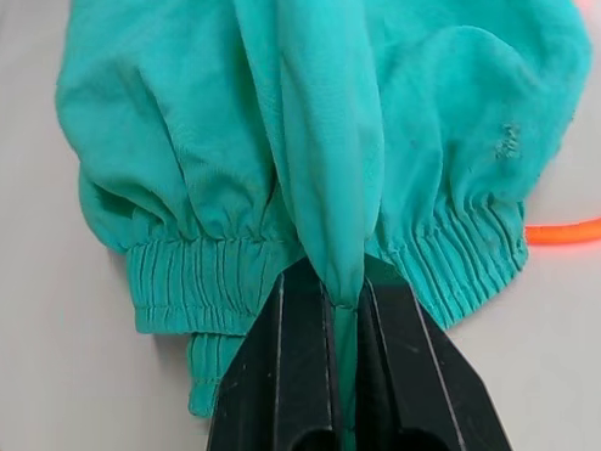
Q1. From the camera, how far is the spot at pixel (x=522, y=71)? In millimeters, please. Format: JSON
A1. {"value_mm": 121}

Q2. Work out how far the spot at pixel (x=477, y=122) is from the camera's viewpoint. In millimeters, please. Format: JSON
A2. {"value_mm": 119}

Q3. How far off is the spot at pixel (x=206, y=151) from whoever took this picture? In millimeters, please. Format: JSON
A3. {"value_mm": 119}

Q4. distance from camera to the spot at pixel (x=461, y=270)? In millimeters, please. Format: JSON
A4. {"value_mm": 120}

Q5. In this photo, does the spot at pixel (x=492, y=75) lie less than 300 millimetres from the point the shot was taken from? Format: JSON
A5. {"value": true}

Q6. How far from the camera would you say the spot at pixel (x=555, y=26) is? In millimeters, please. Format: JSON
A6. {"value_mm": 127}

Q7. Could you estimate how far the spot at pixel (x=325, y=128) is from the camera? In millimeters, please. Format: JSON
A7. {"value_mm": 76}

